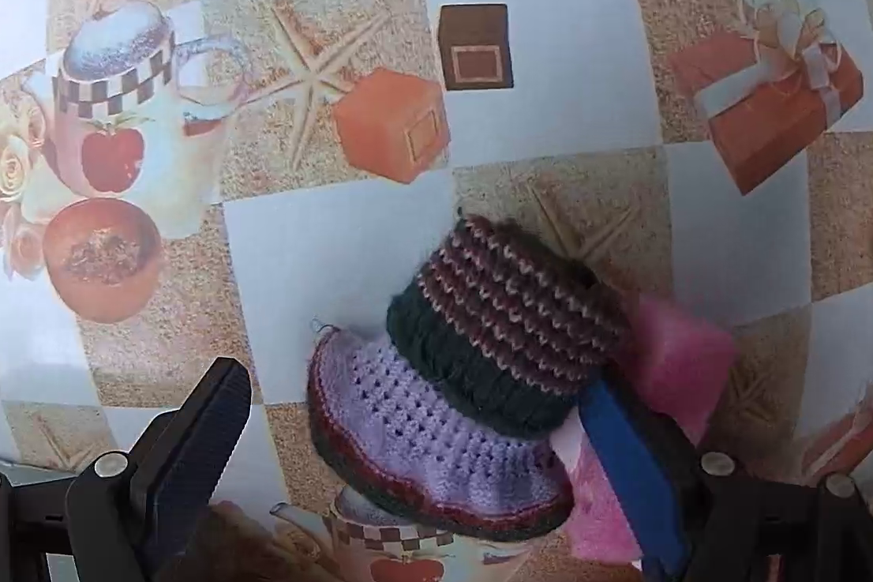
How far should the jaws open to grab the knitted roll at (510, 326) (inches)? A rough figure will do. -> Looks like 2 in.
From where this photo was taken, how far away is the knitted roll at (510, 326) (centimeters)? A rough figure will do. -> I'd say 11 cm.
